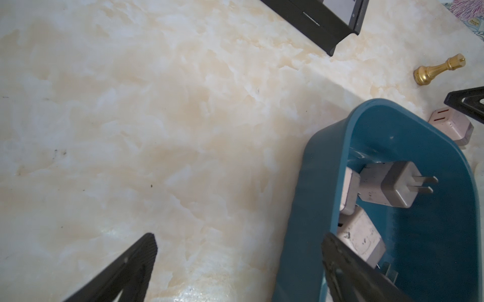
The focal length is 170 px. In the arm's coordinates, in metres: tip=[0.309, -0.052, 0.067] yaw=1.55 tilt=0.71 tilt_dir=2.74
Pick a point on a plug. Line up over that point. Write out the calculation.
Plug: at (392, 181)
Spot straight below the gripper: (220, 220)
Gap right in the image ≈ 0.137 m
Gap up in the image ≈ 0.031 m
Image right, in the arm's axes = (cos(yaw), sin(yaw)) = (cos(1.55), sin(1.55)) = (0.021, 1.000)
Image up, in the arm's axes = (-sin(yaw), cos(yaw)) = (-1.000, 0.021)
Move = gap right × image right + gap up × image up = 0.137 × (0.021, 1.000) + 0.031 × (-1.000, 0.021) = (-0.028, 0.138) m
Target = tip + move = (0.309, -0.052) + (-0.028, 0.138) = (0.281, 0.086) m
Length of the move = √((-0.028)² + 0.138²) = 0.141 m
Lined up before the move (within 0.02 m)? 0.141 ≥ 0.02, so no
